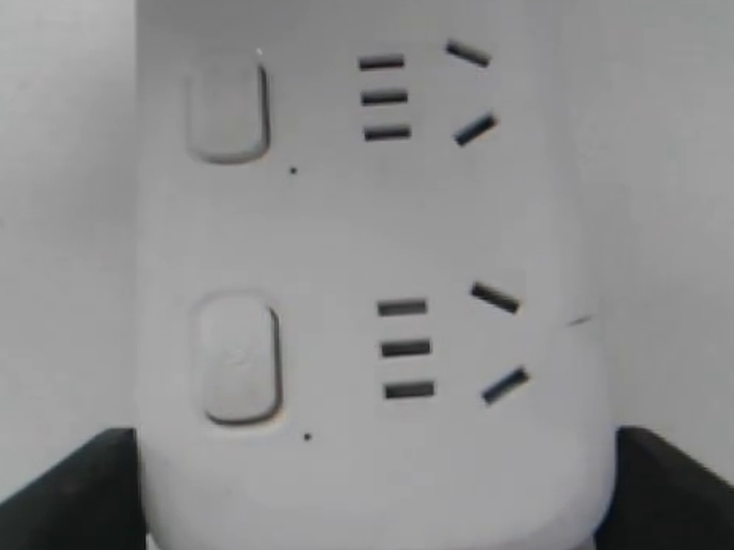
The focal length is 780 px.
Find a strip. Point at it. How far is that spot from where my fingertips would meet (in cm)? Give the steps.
Where the fingertips would meet: pixel (382, 518), depth ≈ 12.0 cm
Strip: pixel (374, 443), depth ≈ 11.0 cm
Ahead = object depth − fingertip depth = 11.0 − 12.0 = -1.0 cm
Right of the fingertips ≈ -0.1 cm
Down from the fingertips ≈ -1.3 cm
Distance = √(ahead² + right² + down²) = √((-1.0)² + (-0.1)² + (-1.3)²) = 1.6 cm
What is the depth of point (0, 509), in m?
0.090
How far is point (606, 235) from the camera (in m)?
0.150
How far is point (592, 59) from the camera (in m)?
0.160
